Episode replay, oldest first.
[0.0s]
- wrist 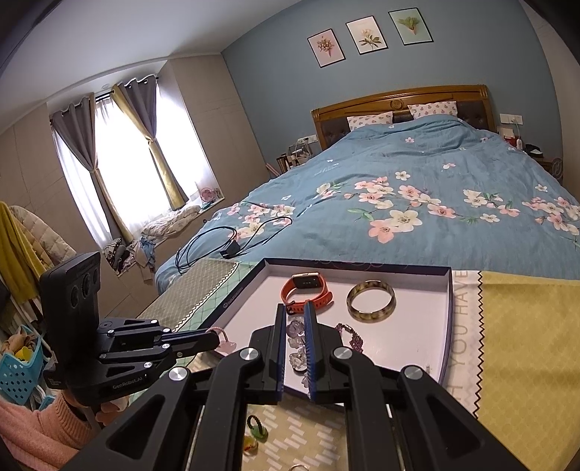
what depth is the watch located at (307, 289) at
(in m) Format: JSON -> {"value_m": 0.33}
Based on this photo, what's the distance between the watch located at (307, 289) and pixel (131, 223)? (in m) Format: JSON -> {"value_m": 2.45}
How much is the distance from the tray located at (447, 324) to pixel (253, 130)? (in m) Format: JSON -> {"value_m": 3.13}
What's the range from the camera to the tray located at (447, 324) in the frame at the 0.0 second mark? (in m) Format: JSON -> {"value_m": 0.18}
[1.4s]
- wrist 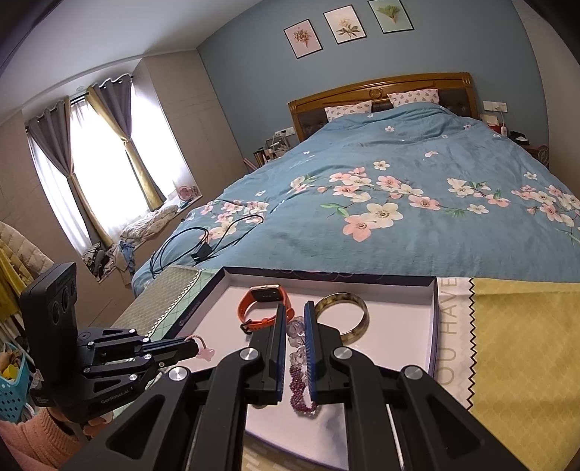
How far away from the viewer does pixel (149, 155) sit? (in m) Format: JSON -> {"value_m": 2.17}
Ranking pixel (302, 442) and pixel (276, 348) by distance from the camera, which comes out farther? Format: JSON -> {"value": "pixel (302, 442)"}
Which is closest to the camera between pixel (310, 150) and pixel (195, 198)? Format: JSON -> {"value": "pixel (310, 150)"}
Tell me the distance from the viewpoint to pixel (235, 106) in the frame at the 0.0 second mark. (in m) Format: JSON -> {"value_m": 2.59}
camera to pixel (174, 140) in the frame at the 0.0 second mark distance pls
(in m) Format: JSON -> {"value_m": 2.32}
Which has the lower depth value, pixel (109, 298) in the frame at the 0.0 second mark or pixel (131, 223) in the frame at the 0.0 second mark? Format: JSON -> {"value": "pixel (109, 298) in the frame at the 0.0 second mark"}
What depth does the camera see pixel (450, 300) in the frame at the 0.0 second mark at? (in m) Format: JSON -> {"value_m": 0.19}
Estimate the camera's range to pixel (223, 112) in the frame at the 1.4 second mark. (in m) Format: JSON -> {"value_m": 2.60}
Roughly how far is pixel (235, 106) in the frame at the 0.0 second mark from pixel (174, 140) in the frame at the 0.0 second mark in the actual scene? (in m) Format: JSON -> {"value_m": 0.90}
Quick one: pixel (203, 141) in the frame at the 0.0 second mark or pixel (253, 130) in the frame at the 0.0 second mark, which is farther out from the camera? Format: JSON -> {"value": "pixel (253, 130) in the frame at the 0.0 second mark"}
